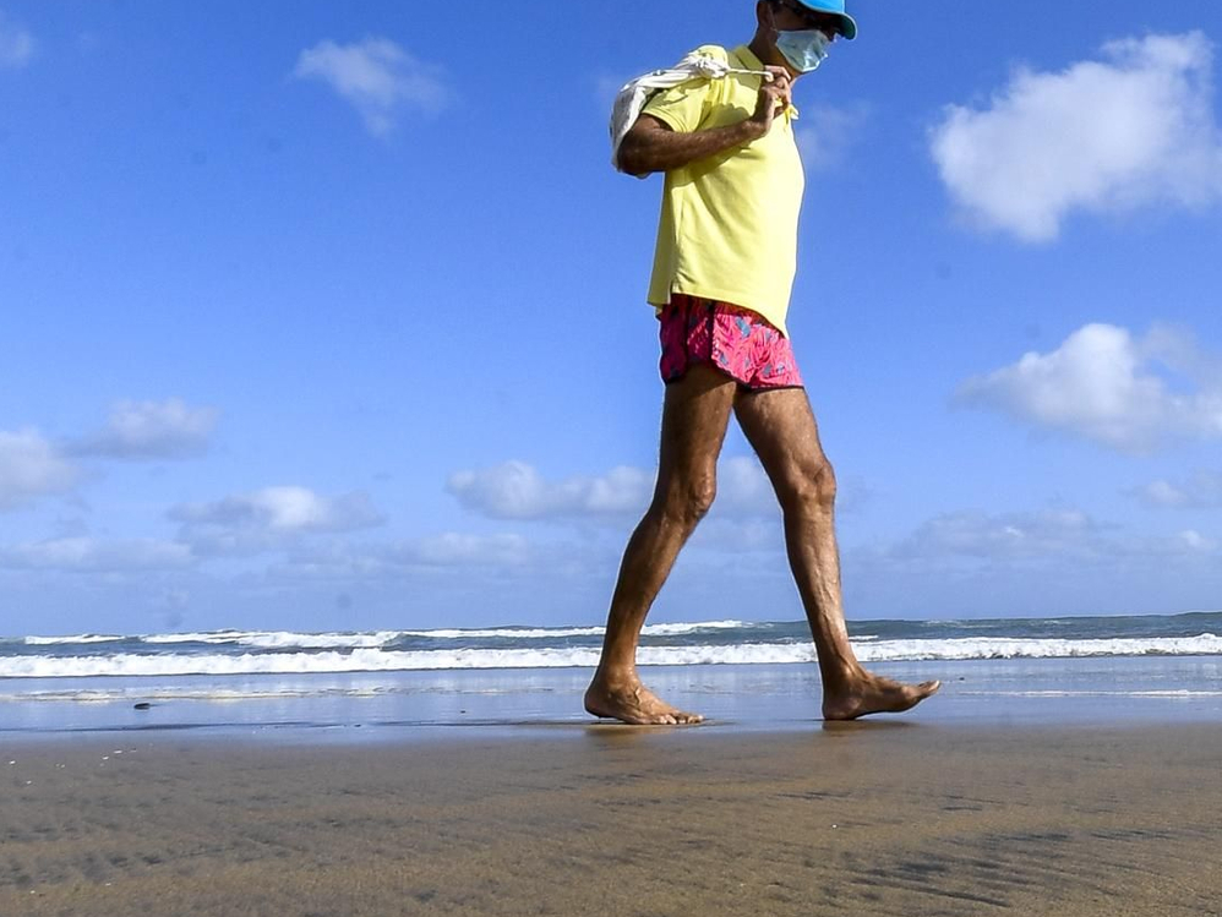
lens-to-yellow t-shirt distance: 3.7 meters
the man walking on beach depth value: 3.7 meters
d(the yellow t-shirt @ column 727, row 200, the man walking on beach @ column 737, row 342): 0.3 meters
